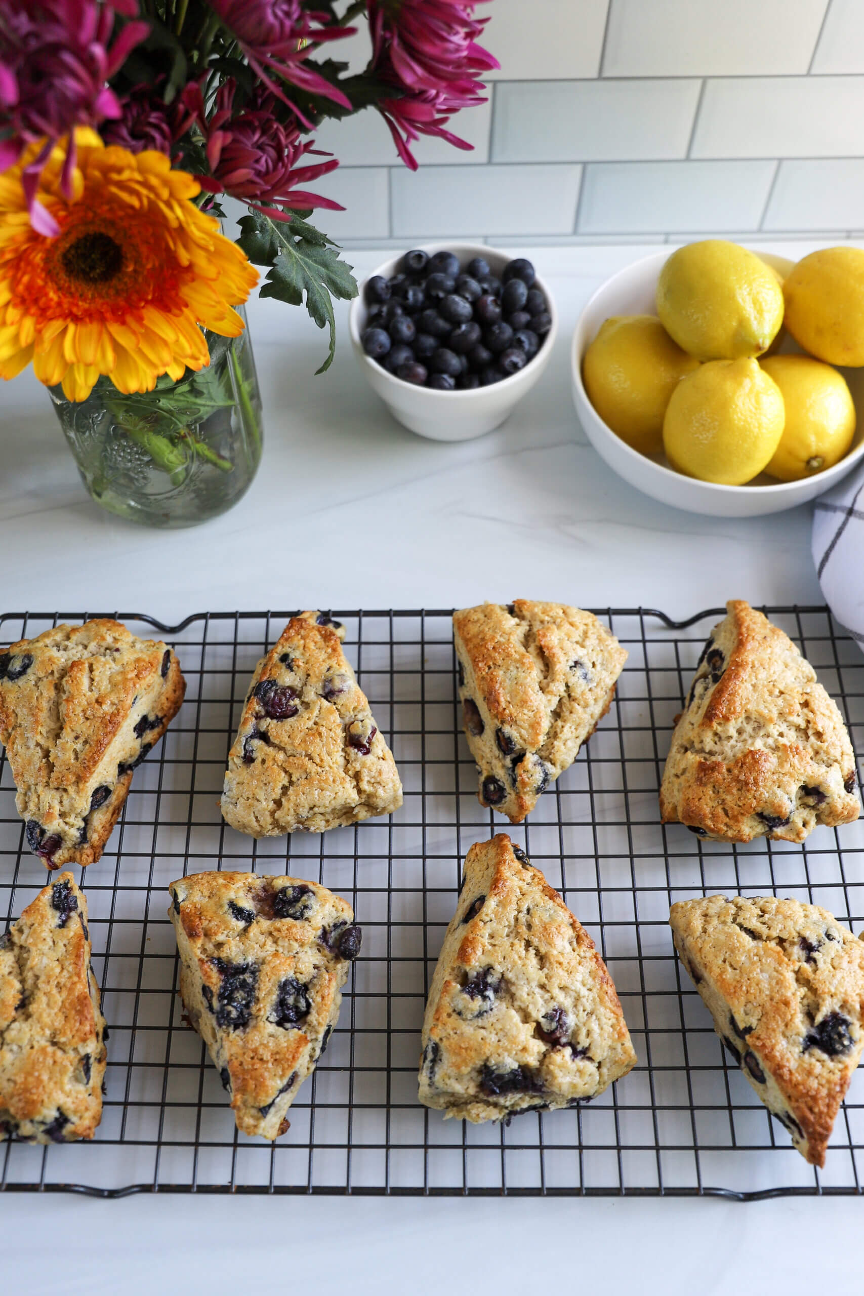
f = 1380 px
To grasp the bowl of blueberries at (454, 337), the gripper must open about 4.1 inches.
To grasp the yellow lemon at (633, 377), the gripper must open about 2.3 inches.
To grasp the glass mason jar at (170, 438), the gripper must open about 3.7 inches.
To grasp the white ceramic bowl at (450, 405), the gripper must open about 4.0 inches.
